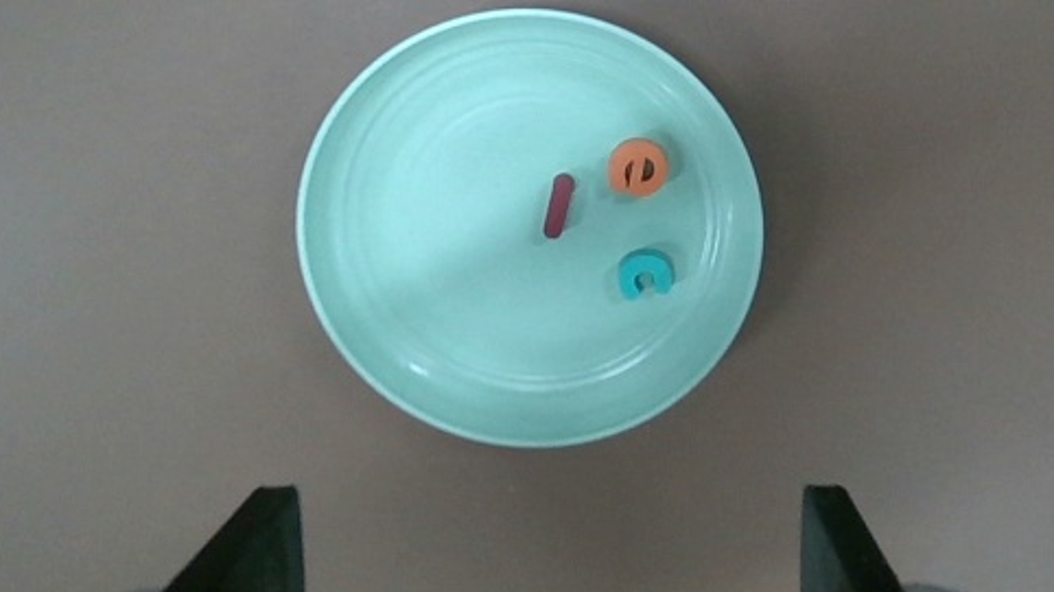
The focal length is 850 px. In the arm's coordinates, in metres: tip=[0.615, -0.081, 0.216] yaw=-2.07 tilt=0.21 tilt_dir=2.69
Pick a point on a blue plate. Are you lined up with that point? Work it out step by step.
Blue plate: at (497, 328)
Where the gripper would land: (578, 177)
Gap right in the picture ≈ -0.040 m
Gap up in the picture ≈ -0.071 m
Picture right, in the arm's axes = (cos(yaw), sin(yaw)) = (cos(-2.07), sin(-2.07)) = (-0.479, -0.878)
Picture up, in the arm's axes = (-sin(yaw), cos(yaw)) = (0.878, -0.479)
Move = gap right × picture right + gap up × picture up = -0.040 × (-0.479, -0.878) + (-0.071) × (0.878, -0.479) = (-0.043, 0.069) m
Target = tip + move = (0.615, -0.081) + (-0.043, 0.069) = (0.572, -0.012) m
Distance to move = √((-0.043)² + 0.069²) = 0.081 m
Lined up (within 0.02 m)? 0.081 ≥ 0.02, so no
